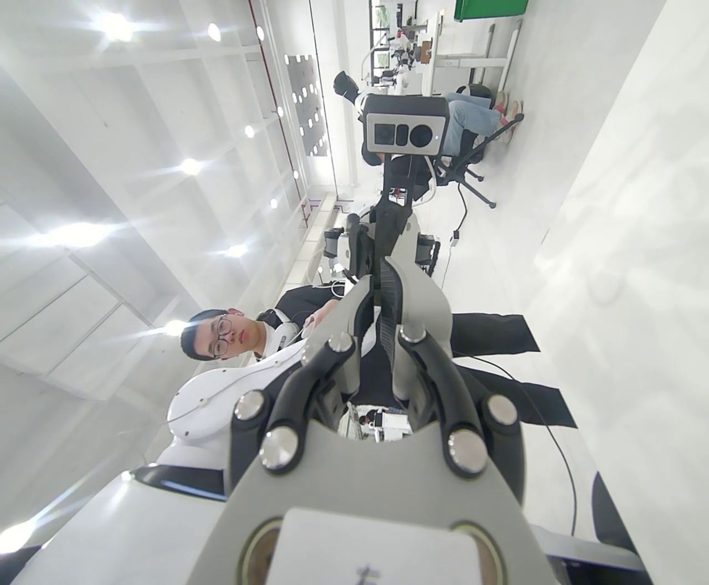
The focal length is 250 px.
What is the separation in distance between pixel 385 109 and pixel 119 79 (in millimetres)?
4269

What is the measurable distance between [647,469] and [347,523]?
0.34 meters

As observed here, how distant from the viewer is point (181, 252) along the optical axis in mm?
3398

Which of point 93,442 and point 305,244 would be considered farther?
point 305,244

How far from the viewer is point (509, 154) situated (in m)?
1.91

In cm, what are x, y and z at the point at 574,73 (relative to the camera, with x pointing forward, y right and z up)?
(126.6, 101.7, 102.7)

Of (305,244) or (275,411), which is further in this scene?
(305,244)

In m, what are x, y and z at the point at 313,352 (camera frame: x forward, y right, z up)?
(0.085, -0.021, -0.027)

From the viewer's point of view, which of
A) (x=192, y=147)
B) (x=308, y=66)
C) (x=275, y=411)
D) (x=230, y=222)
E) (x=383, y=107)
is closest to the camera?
(x=275, y=411)

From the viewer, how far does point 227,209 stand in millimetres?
4054

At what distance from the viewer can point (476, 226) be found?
8.541 ft

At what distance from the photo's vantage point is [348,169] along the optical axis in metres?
6.29

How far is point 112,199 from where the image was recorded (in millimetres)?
2691

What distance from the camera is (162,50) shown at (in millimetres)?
3087

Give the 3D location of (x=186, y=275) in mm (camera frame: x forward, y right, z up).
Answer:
(3470, -2668, -28)

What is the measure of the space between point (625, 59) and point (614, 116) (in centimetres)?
122.2

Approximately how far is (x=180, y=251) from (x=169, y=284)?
1.567 ft

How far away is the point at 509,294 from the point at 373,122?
6.715ft

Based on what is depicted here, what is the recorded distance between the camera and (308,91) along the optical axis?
5.31 metres

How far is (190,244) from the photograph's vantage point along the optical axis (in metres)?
3.50

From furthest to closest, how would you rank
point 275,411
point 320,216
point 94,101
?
point 320,216 > point 94,101 > point 275,411

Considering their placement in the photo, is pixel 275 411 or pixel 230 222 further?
pixel 230 222

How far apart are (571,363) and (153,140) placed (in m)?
4.40
